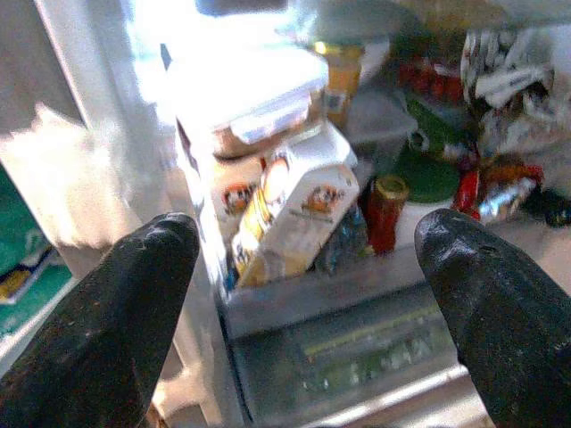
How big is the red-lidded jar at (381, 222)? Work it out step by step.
Actual span ≈ 9.3 cm
Edge pixels: (374, 249), (393, 176)
Span in pixels = sqrt((393 - 374)^2 + (249 - 176)^2) = 75 px
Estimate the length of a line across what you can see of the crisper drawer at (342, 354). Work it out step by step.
Actual span ≈ 11.3 cm
Edge pixels: (330, 313), (357, 402)
Span in pixels = sqrt((357 - 330)^2 + (402 - 313)^2) = 93 px
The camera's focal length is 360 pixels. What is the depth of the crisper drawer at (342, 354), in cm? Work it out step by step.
Distance = focal length * actual span / span in pixels = 360 * 11.3 / 93 = 43.7 cm
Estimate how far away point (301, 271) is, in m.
0.403
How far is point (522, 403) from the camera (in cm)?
6.2
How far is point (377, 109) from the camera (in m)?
0.437
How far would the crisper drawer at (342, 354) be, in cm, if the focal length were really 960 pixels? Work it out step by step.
Distance = focal length * actual span / span in pixels = 960 * 11.3 / 93 = 116.6 cm
